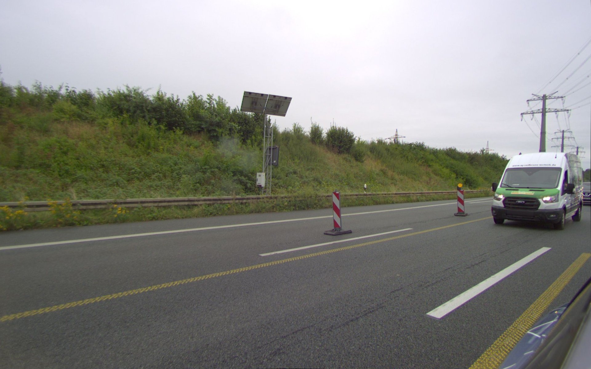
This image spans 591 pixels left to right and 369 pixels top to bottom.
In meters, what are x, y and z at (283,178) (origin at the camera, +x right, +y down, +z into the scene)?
(-0.59, -0.17, 20.96)

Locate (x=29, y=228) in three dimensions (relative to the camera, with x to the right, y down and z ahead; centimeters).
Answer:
(-770, 135, 899)

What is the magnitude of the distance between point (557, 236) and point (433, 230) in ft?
10.5

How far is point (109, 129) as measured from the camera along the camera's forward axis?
17.7 metres

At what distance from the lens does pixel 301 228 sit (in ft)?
32.0

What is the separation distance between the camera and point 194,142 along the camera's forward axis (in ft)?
69.9

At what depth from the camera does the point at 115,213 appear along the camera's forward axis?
10.3 m

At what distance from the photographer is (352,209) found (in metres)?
16.0

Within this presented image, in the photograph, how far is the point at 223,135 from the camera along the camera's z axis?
2204 cm

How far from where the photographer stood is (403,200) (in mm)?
22385

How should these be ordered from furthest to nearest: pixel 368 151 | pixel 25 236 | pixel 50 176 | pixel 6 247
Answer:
pixel 368 151 → pixel 50 176 → pixel 25 236 → pixel 6 247

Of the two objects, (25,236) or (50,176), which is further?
(50,176)

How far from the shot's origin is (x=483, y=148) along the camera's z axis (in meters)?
69.0

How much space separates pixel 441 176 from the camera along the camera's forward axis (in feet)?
136

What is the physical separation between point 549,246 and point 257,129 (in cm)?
2094

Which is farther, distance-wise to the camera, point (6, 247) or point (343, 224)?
point (343, 224)

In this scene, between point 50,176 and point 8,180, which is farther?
point 50,176

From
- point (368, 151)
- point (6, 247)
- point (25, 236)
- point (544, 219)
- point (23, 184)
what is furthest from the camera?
point (368, 151)

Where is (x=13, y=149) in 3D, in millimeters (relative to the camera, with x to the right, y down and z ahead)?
(-12543, -1364, 13772)

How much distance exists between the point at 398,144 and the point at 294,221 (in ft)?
120

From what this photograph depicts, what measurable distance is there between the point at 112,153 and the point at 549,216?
19344mm

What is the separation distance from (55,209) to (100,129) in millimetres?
10446

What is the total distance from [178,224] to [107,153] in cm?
914
